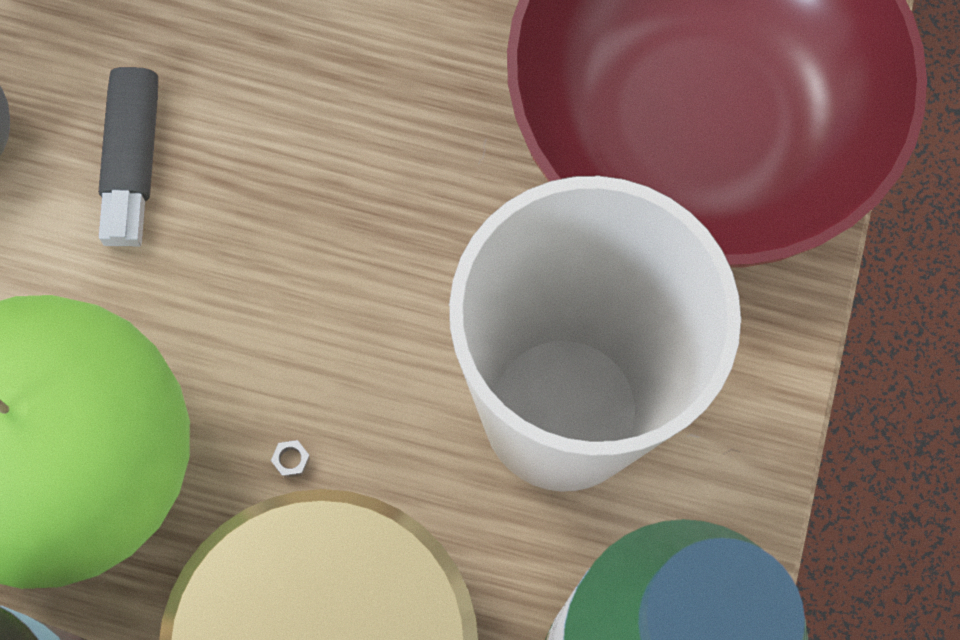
Figure out whether the bowl at pixel (726, 107) or the spot at pixel (47, 543) is nearer the camera. Use a full sentence.
Of the bowl at pixel (726, 107) and the spot at pixel (47, 543), the one nearer the lens is the spot at pixel (47, 543).
What's the straight distance from the nut at pixel (288, 447) over to the spot at pixel (300, 349)? I need it in cm. Roughly is fine. Use a full sentence.
As the crow flies, the nut at pixel (288, 447) to the spot at pixel (300, 349) is 3 cm.
I'd like the distance from the camera to the plug at pixel (127, 154). I need it in cm. Roughly is fine. Use a full sentence.
The camera is separated from the plug at pixel (127, 154) by 47 cm.
I need the actual distance from the cup at pixel (591, 327) to the plug at pixel (127, 154), not the on-screen one. I need it in cm. Roughly is fine. Use a full sentence.
Measured point to point, the cup at pixel (591, 327) and the plug at pixel (127, 154) are 15 cm apart.
So how far away from us is the nut at pixel (288, 447) in this picture? I need it in cm. Roughly is fine. Use a full sentence.
The camera depth at the nut at pixel (288, 447) is 45 cm.
